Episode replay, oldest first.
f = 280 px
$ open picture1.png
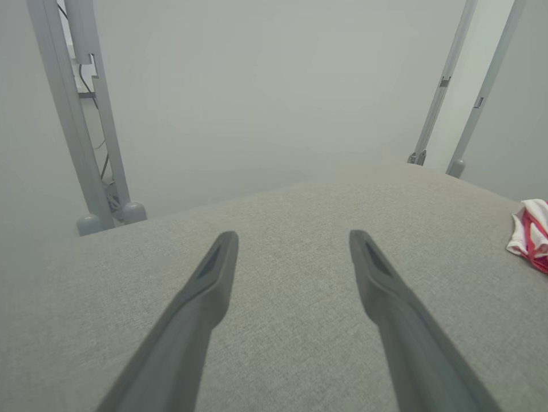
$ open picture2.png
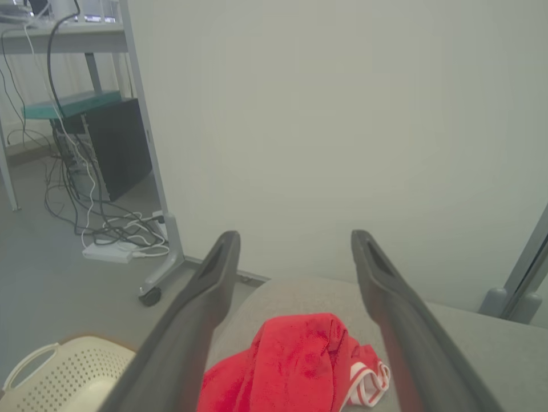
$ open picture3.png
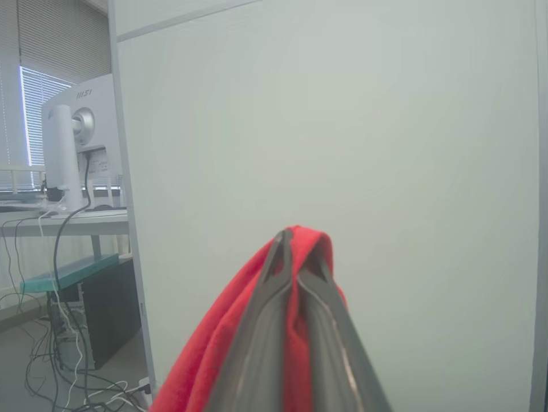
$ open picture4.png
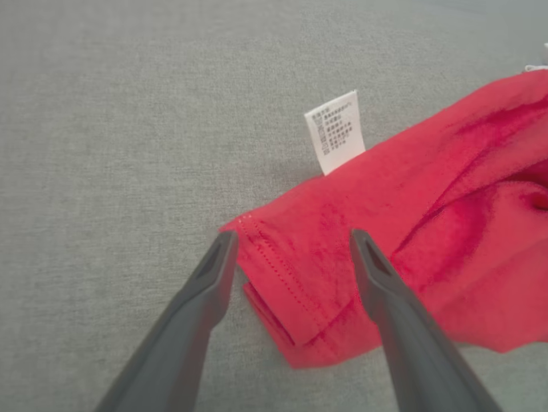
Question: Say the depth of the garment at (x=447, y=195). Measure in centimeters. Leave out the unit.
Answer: 14.3

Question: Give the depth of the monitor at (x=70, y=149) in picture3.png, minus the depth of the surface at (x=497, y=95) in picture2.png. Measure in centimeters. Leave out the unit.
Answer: 58.8

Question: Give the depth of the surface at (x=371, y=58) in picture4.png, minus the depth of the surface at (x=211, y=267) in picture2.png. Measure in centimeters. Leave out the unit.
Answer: 15.3

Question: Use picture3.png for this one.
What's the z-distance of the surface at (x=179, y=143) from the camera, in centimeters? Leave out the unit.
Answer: 73.8

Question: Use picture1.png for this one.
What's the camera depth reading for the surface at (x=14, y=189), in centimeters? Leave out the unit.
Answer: 46.0

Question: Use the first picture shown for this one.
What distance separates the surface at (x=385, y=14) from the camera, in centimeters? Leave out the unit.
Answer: 68.4

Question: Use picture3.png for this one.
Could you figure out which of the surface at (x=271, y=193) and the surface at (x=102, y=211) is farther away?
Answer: surface at (x=102, y=211)

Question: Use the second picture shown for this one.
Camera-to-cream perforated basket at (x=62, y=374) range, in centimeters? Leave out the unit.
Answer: 63.3

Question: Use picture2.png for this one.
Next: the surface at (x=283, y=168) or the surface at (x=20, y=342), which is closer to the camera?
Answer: surface at (x=283, y=168)

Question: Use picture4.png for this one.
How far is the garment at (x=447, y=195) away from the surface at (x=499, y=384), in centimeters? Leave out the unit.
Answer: 10.7

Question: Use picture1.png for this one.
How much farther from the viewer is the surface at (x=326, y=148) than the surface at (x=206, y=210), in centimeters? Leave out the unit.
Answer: 44.1

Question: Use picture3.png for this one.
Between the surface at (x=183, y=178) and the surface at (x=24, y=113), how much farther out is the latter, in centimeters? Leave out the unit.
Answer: 186.2

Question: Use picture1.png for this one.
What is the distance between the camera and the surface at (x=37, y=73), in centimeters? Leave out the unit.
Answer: 41.3

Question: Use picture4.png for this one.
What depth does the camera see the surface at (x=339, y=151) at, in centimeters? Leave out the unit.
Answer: 14.0

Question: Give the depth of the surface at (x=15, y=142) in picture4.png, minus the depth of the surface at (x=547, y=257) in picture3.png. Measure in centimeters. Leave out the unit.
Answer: -31.6

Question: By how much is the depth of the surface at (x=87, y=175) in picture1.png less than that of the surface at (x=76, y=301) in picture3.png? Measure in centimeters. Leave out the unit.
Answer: 87.3

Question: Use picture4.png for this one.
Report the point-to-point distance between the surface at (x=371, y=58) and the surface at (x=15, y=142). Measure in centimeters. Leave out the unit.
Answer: 25.8

